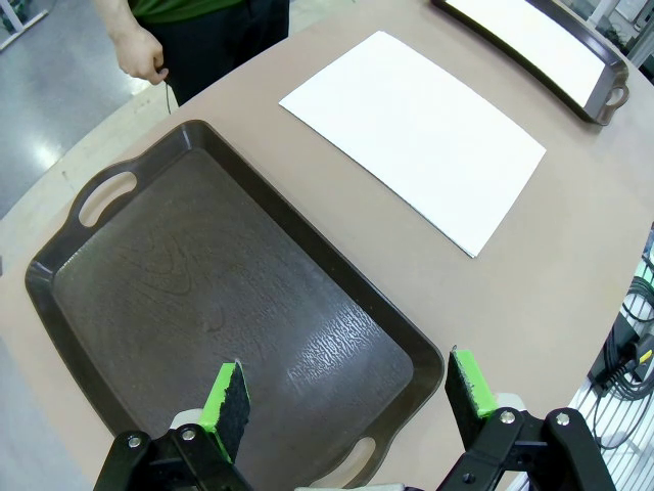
Looking through the camera, the surface at (629,297) is about 53.1 centimeters away.
The camera's distance to the surface at (343,37) is greater than its distance to the surface at (424,436) by 15.0 centimeters.
Between the surface at (94,106) and the surface at (336,425), the lens is nearest to the surface at (336,425).
The z-distance from the camera to the surface at (354,353) is 34.5 centimeters.
As the crow flies, the surface at (336,425) to the surface at (354,353) is 7.2 centimeters.
Seen from the camera, the surface at (353,263) lies at a depth of 37.6 centimeters.
Between the surface at (343,37) and the surface at (94,106), the distance is 154.9 centimeters.
